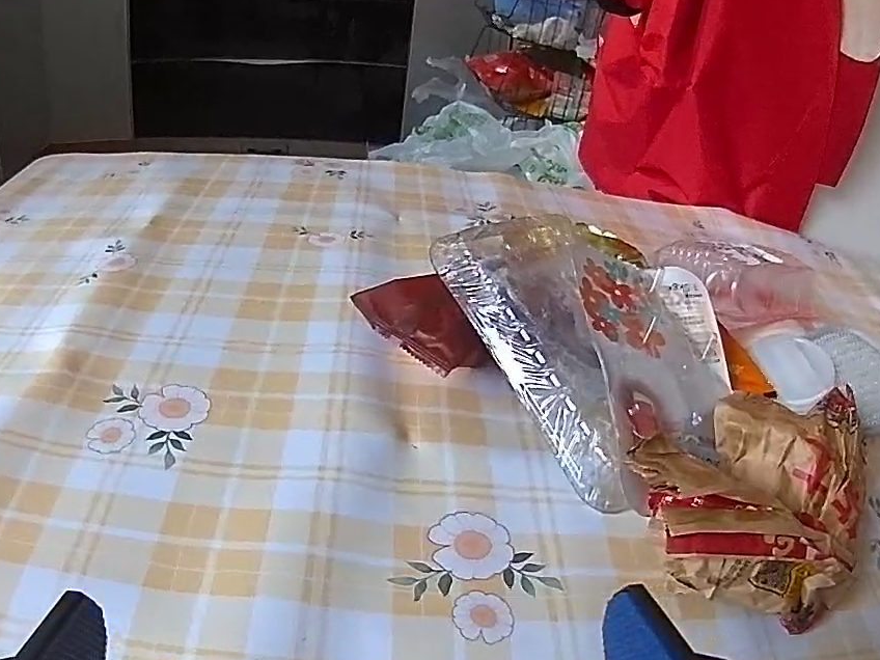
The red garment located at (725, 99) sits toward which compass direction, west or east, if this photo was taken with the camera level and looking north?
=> east
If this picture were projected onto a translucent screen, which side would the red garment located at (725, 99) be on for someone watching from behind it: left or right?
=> left
